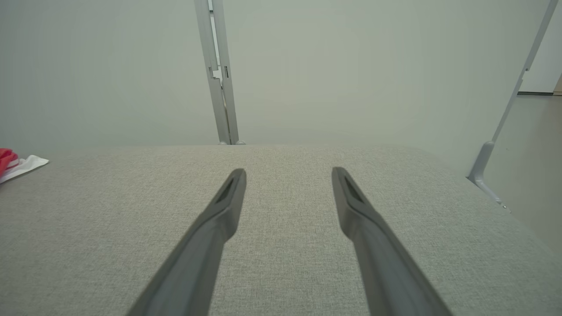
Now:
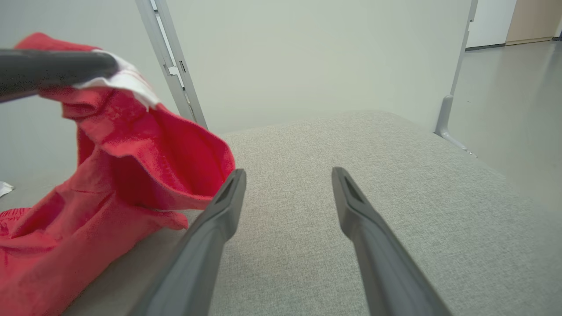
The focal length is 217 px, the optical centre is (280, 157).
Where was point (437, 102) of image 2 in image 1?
[477, 147]
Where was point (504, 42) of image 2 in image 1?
[552, 91]
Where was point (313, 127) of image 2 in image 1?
[347, 155]
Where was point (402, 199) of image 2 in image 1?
[439, 258]
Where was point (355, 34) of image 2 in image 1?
[402, 66]
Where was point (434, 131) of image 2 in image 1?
[468, 176]
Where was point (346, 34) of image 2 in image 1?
[392, 64]
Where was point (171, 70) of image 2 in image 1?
[215, 73]
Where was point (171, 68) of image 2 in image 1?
[215, 72]
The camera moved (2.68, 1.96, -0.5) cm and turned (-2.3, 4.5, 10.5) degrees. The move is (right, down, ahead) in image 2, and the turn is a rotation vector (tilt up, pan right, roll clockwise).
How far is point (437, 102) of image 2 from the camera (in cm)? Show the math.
In image 1: (477, 147)
Lens distortion: small
With the camera's turn undone = (477, 147) rotated by (2.3, -4.5, -10.5) degrees = (444, 107)
Shift in x = 444 - 437 = 7 px, too small to triangulate
Estimated depth ≈ 84.9 cm
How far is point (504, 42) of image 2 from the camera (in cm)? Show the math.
In image 1: (552, 91)
Lens distortion: too large to triangulate
Estimated depth ≈ 298.1 cm
